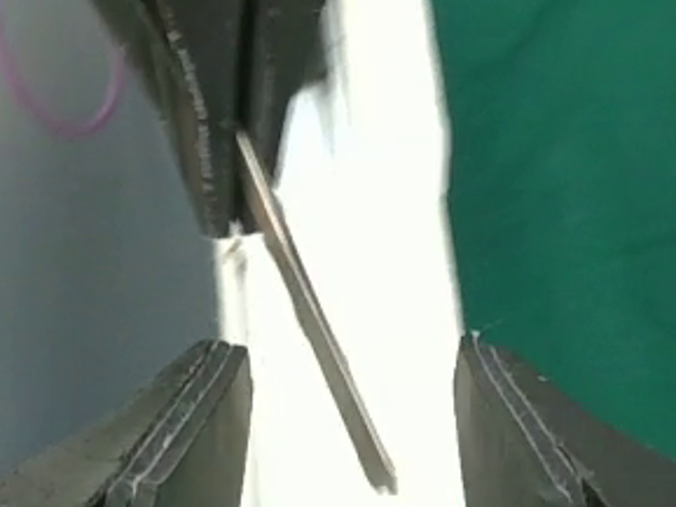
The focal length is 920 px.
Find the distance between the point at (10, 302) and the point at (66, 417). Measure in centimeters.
Roughly 8.8cm
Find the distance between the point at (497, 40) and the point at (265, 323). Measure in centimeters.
Roughly 18.9cm
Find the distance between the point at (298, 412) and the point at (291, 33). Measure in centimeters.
Roughly 31.7cm
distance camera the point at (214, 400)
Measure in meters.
Roughly 0.110m
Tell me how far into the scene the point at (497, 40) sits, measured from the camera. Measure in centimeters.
Roughly 46.3cm
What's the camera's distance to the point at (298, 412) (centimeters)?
Roughly 47.1cm
